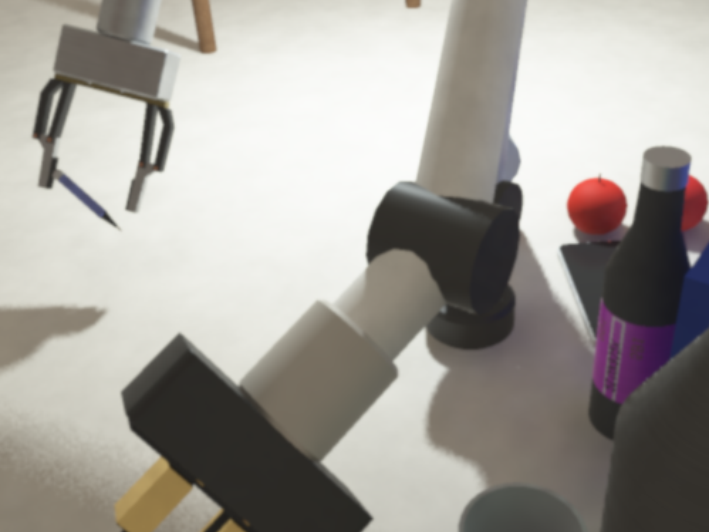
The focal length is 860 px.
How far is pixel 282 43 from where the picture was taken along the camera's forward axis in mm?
1402

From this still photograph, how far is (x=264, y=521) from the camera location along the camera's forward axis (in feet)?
1.480

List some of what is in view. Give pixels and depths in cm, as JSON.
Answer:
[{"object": "bottle", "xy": [641, 288], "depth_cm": 57.5}]

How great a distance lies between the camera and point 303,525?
458 mm

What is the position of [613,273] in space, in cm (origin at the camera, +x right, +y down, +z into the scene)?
(17.8, 0.5, 59.2)

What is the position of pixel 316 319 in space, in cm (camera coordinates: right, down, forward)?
(-2.1, 2.9, 46.3)

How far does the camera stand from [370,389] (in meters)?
0.460

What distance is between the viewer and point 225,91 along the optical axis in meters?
1.253

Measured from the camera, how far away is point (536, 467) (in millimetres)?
643

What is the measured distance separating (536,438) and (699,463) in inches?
13.97

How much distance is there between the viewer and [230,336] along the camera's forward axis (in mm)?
791

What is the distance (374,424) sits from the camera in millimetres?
689
